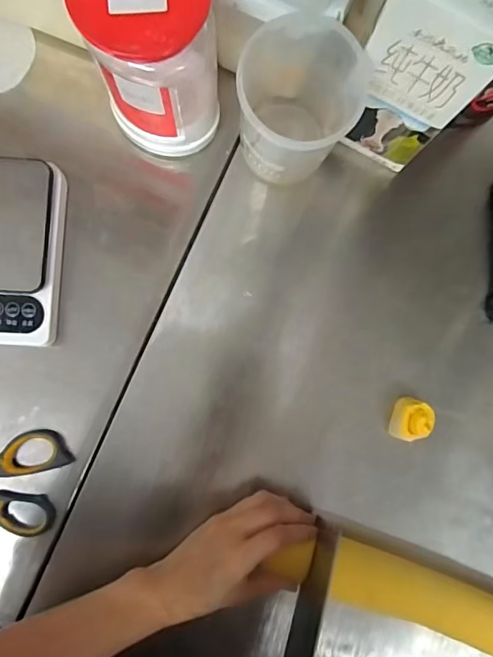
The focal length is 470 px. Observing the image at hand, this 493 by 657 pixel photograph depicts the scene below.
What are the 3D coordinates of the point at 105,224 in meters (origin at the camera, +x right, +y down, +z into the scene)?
(-0.141, -0.105, 0.474)

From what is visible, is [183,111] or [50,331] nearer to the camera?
[183,111]

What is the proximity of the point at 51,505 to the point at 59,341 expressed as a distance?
0.158 m

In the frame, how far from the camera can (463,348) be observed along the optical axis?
482 mm

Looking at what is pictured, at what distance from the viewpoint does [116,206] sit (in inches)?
18.79

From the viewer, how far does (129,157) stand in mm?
482

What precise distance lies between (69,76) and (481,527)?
611 mm

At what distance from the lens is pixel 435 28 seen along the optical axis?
0.321 m

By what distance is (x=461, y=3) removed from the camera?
0.304 m

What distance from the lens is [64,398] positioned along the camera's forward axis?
18.09 inches

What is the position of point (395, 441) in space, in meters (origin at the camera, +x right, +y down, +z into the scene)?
(0.152, 0.116, 0.482)

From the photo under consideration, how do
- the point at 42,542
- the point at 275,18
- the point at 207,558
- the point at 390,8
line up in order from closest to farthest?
the point at 390,8, the point at 275,18, the point at 207,558, the point at 42,542

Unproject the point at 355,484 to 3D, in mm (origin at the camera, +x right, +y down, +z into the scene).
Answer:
(109, 157, 474)

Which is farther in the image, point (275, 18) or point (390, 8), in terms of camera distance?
point (275, 18)

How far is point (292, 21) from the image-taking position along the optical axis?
0.368 meters

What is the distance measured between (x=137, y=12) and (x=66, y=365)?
307mm

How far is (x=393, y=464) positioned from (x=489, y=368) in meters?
0.139

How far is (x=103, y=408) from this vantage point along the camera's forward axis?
46.0cm

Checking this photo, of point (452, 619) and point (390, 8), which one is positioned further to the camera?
point (452, 619)

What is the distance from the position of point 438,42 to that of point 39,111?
372 mm

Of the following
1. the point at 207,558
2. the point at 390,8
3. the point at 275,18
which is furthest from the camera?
the point at 207,558

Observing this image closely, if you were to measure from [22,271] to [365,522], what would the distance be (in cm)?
40.5

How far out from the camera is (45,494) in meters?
0.453
